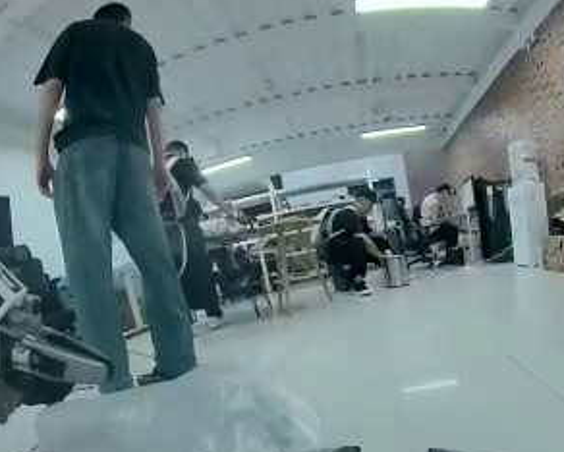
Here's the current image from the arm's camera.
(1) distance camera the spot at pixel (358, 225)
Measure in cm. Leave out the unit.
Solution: 288
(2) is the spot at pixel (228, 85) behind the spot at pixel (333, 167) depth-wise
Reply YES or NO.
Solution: NO.
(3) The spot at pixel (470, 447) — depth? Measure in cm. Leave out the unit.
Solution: 33
